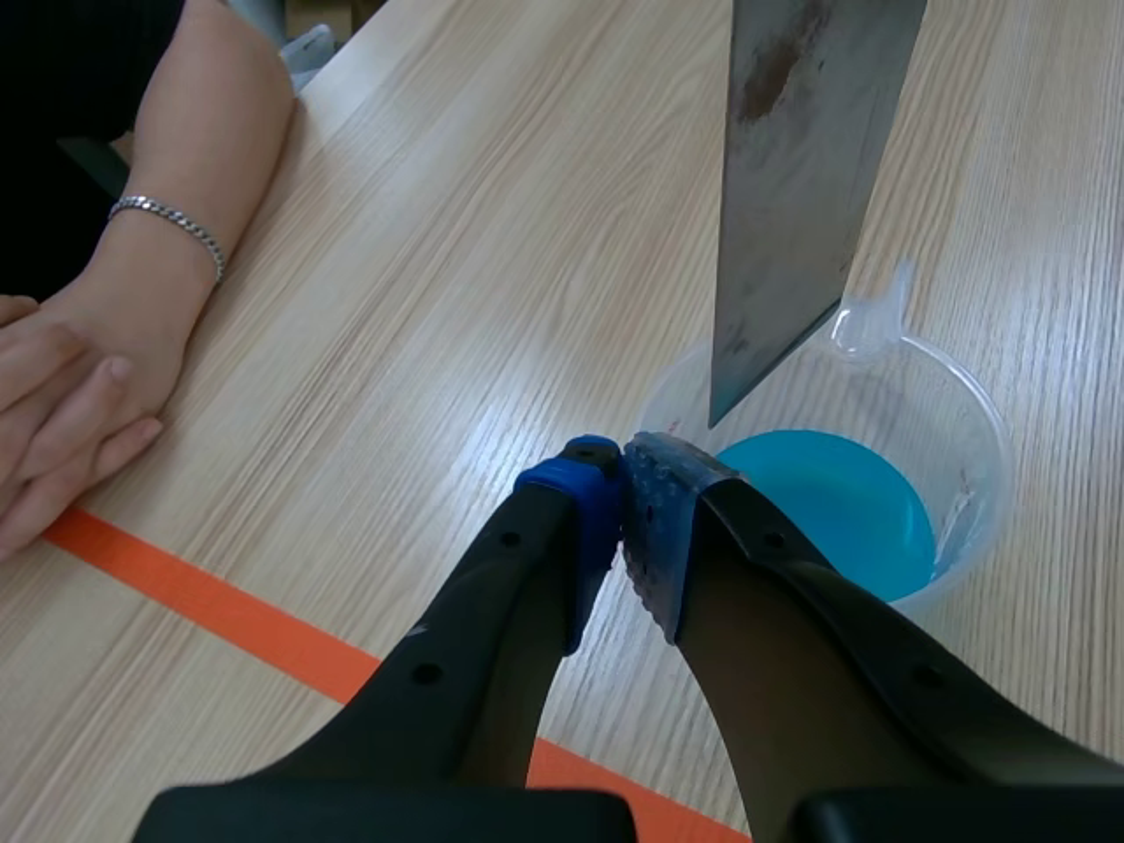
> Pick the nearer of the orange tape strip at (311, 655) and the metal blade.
metal blade
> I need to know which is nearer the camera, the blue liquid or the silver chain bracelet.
blue liquid
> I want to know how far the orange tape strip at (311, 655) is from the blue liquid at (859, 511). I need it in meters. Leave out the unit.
0.213
